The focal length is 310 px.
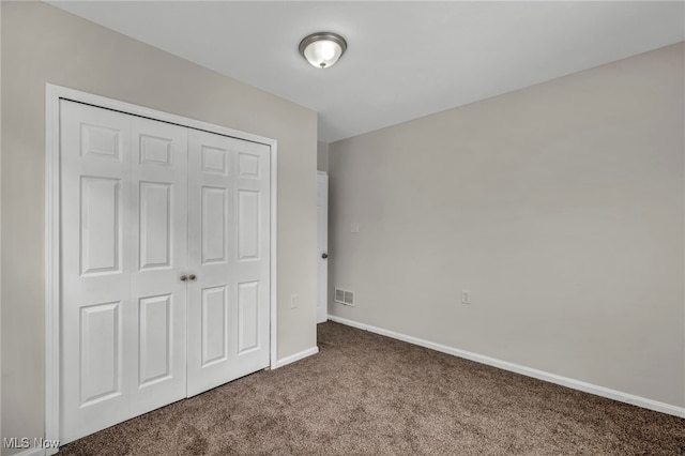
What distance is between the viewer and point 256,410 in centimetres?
215

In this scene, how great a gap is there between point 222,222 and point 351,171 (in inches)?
82.8

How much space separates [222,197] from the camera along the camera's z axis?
8.18ft

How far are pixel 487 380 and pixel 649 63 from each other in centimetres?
265

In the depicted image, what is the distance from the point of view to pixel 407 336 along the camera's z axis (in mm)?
3559

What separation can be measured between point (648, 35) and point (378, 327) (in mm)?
3421

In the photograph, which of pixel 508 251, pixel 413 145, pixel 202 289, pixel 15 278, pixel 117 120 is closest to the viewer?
pixel 15 278

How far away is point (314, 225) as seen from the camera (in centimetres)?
322

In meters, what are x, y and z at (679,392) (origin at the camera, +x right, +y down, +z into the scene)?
(2.25, 1.10, 2.09)

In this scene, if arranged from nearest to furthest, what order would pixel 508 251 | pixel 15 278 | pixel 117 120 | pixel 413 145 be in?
pixel 15 278 → pixel 117 120 → pixel 508 251 → pixel 413 145

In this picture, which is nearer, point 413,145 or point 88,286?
point 88,286

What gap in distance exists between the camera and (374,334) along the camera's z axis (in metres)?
3.79

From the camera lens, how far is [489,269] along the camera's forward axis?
9.70ft

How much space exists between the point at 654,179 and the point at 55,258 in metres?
3.83

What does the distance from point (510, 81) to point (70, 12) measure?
3076mm

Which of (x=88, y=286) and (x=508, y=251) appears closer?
(x=88, y=286)

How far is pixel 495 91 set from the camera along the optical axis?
2816mm

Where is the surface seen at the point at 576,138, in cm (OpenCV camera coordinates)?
(185, -71, 248)

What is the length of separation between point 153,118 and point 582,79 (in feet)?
10.5

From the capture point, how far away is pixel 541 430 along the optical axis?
6.40 ft

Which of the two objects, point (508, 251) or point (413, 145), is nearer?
point (508, 251)

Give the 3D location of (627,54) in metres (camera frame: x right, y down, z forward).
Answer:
(2.03, -1.24, 2.23)

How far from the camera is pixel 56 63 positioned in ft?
5.74
